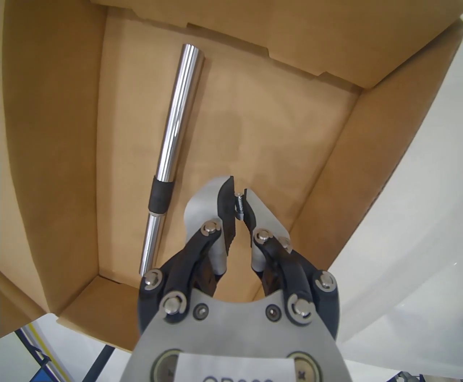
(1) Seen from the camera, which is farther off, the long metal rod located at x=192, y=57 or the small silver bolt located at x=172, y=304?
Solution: The long metal rod.
